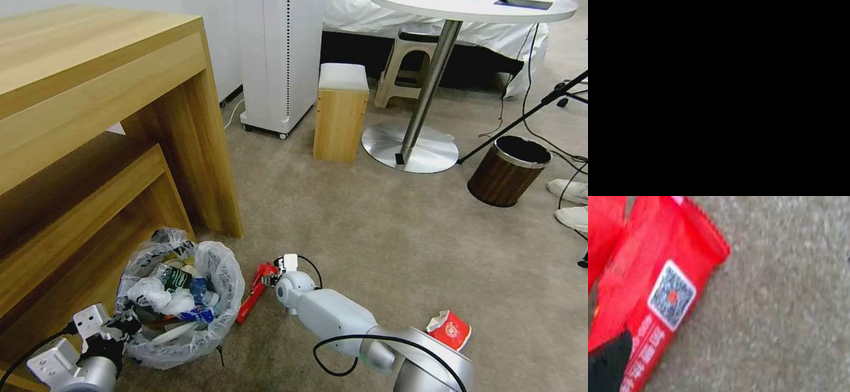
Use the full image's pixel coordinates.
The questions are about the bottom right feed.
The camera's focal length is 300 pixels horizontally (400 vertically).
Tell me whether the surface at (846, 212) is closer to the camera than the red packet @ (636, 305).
No.
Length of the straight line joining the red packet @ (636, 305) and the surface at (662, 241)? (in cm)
Somewhere around 2.7 cm.
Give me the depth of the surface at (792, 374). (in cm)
15.4 cm, roughly.
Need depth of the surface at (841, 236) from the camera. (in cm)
That's 16.6 cm.
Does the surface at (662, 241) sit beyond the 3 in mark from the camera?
Yes.
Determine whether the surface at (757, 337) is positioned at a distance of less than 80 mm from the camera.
No.
